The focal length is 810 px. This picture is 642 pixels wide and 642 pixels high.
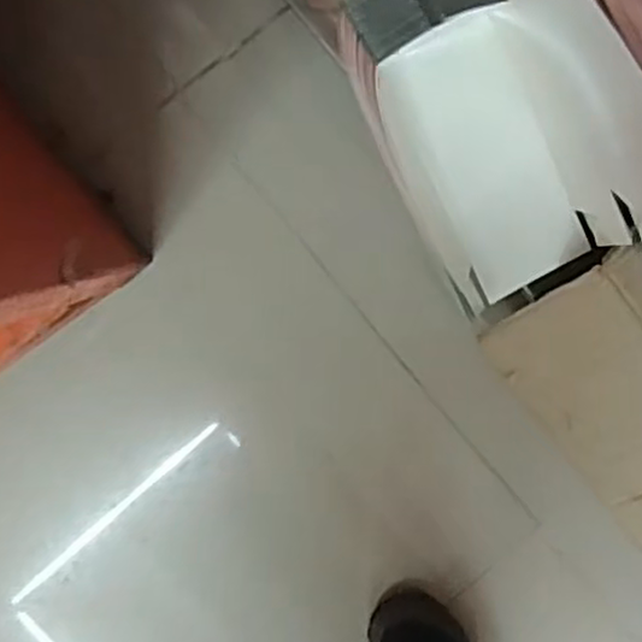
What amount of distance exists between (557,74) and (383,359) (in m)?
0.360

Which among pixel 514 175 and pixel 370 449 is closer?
pixel 514 175

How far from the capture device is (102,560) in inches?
36.53

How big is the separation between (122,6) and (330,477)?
55.4 cm

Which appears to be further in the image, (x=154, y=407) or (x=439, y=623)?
(x=154, y=407)

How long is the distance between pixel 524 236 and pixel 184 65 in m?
0.442

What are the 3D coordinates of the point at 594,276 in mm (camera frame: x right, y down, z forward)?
(245, -39, 691)

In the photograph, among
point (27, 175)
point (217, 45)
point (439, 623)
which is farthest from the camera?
point (217, 45)

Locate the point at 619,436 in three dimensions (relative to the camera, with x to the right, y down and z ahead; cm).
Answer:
(29.5, 11.5, 76.2)

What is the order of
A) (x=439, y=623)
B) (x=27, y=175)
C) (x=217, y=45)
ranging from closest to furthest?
(x=27, y=175)
(x=439, y=623)
(x=217, y=45)

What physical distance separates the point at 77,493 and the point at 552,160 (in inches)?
23.93

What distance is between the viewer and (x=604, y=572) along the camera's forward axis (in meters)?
0.969

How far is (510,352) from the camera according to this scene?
770 millimetres

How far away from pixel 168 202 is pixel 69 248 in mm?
243

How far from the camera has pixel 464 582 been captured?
0.908 m

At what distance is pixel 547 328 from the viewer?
73.8 centimetres

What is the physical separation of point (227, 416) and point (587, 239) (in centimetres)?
43.9

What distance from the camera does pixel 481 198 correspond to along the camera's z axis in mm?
705

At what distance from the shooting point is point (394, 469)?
2.955 feet

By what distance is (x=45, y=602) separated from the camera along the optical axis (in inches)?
36.10

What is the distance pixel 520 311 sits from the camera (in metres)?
0.745

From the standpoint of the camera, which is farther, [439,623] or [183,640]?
[183,640]

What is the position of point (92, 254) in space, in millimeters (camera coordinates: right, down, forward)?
(-175, -53, 681)
